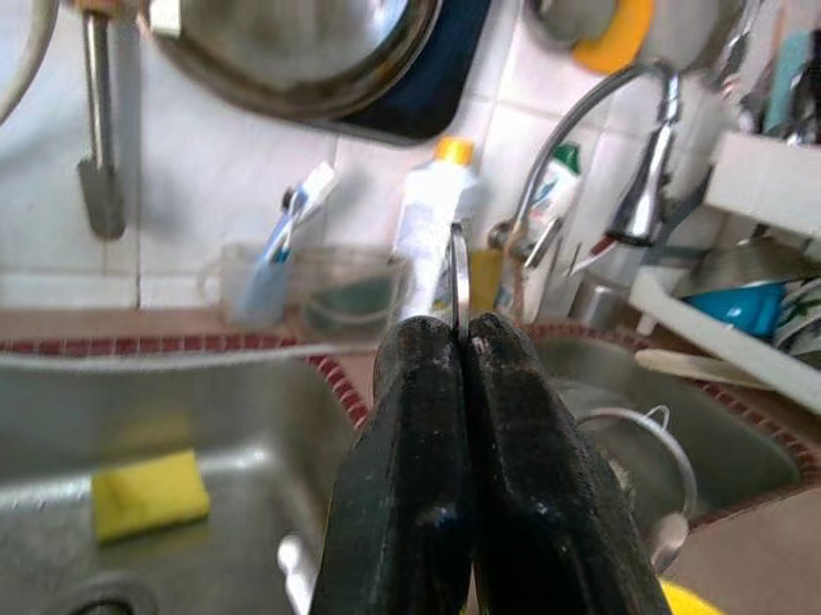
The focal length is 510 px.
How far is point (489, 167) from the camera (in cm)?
66.4
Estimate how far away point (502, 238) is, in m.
0.700
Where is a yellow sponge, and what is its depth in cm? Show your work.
Pixel: (155, 493)
Edge pixels: (138, 463), (155, 528)
Span in the image = sqrt((155 - 138)^2 + (528 - 463)^2) = 67 px
True span ≈ 6.6 cm
Distance from the camera = focal length * true span / span in the image = 510 * 6.6 / 67 = 50.2 cm
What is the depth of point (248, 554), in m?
0.476
